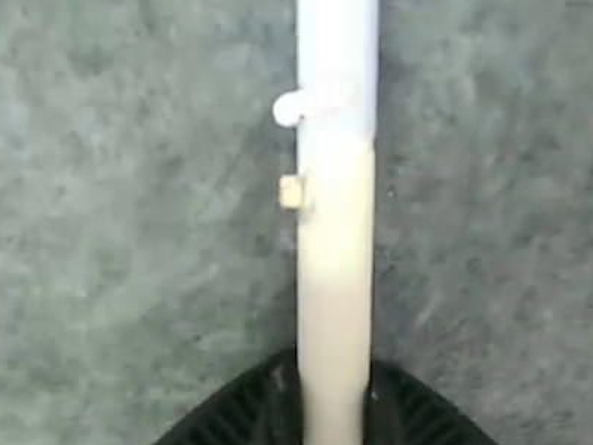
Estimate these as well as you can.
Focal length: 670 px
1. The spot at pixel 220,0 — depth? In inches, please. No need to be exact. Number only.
5
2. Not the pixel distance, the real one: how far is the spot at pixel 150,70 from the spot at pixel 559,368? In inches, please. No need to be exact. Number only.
4
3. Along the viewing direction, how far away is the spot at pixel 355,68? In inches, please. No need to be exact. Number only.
4
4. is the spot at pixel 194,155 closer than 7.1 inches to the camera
yes
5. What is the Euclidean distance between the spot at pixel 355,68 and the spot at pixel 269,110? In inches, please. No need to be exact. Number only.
1
